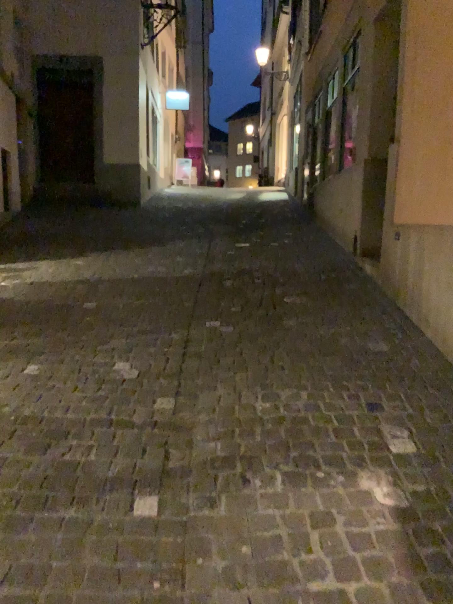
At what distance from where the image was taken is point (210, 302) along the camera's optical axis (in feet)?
13.4

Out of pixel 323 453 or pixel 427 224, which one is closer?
pixel 323 453

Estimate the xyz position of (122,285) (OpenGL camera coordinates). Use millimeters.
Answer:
(-916, 88, -4492)

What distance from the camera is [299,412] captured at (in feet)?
7.83

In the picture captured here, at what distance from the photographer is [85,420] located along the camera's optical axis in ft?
7.60

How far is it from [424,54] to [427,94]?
0.26 metres

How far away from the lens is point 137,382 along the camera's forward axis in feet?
8.91

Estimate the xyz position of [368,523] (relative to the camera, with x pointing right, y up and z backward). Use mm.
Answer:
(474, -760, -1679)

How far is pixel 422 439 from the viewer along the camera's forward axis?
2.15 meters

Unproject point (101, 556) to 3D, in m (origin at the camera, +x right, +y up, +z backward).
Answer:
(-0.39, -0.81, -1.57)

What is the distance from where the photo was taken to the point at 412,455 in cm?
204

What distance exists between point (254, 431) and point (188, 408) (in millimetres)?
386

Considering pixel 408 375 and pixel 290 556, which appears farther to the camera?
pixel 408 375

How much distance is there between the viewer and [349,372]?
9.15 ft

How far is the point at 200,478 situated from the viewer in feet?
6.34

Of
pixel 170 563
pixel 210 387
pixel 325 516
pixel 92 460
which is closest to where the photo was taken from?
pixel 170 563

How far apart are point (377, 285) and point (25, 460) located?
339 cm

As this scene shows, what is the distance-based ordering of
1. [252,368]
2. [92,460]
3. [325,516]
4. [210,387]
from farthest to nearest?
1. [252,368]
2. [210,387]
3. [92,460]
4. [325,516]

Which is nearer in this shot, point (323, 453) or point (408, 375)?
point (323, 453)

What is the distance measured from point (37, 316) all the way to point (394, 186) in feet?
9.25

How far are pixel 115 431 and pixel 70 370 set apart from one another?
708mm

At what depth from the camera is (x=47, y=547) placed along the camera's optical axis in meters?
1.59

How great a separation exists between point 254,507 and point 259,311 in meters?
2.17
